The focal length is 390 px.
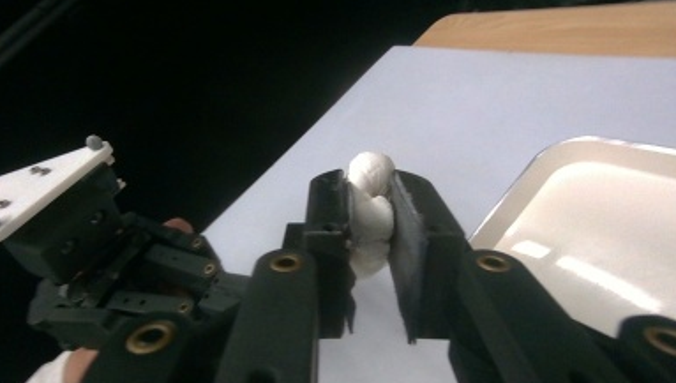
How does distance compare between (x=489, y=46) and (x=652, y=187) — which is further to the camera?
(x=489, y=46)

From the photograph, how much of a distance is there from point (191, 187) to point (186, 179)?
28mm

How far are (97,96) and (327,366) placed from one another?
0.872m

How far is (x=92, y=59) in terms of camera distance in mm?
838

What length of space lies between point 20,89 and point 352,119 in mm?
801

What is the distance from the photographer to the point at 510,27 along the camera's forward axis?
46.4 centimetres

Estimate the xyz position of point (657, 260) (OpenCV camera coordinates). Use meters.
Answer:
(0.171, 0.037, 0.208)

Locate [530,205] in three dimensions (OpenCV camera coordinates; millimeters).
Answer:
(134, 10, 271)

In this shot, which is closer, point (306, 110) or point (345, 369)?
point (345, 369)

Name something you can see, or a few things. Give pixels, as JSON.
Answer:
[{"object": "marshmallow", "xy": [368, 198]}]

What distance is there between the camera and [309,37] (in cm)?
100.0

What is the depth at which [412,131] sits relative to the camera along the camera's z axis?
15.95 inches

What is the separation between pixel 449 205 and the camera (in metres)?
0.314

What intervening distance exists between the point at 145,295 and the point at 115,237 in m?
0.044

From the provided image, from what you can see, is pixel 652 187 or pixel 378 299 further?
pixel 378 299

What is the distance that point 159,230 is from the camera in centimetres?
21.9

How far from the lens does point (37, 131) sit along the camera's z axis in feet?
2.795

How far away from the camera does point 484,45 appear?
18.57 inches
